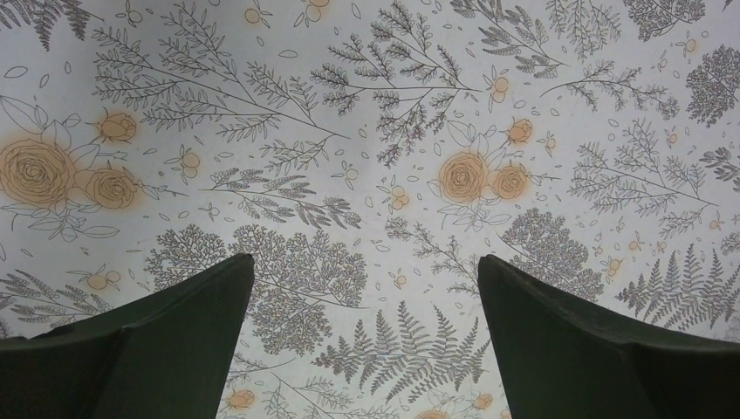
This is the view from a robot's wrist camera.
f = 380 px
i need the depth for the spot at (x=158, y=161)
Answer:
Around 23.8 centimeters.
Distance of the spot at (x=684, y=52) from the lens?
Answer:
The depth is 29.5 centimeters.
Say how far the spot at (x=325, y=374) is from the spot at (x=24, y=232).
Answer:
Close to 23.0 centimeters.
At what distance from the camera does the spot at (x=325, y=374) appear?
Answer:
Around 31.0 centimeters.
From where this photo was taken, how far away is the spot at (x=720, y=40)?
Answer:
Close to 29.8 centimeters.
